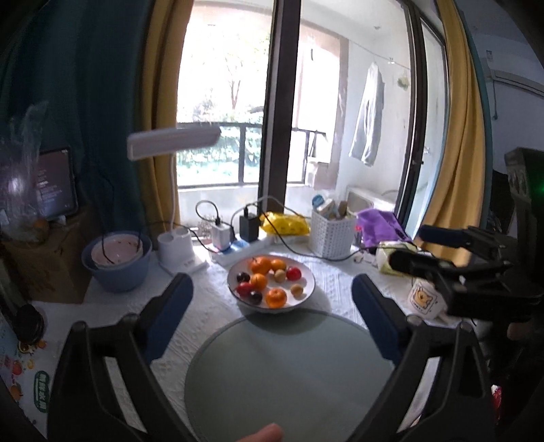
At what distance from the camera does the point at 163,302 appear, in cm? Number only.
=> 8.0
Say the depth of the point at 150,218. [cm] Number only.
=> 45.0
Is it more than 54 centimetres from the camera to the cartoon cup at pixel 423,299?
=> No
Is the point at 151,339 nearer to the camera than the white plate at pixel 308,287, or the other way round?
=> point at 151,339
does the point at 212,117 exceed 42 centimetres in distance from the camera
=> Yes
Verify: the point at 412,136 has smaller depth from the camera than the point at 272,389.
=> No
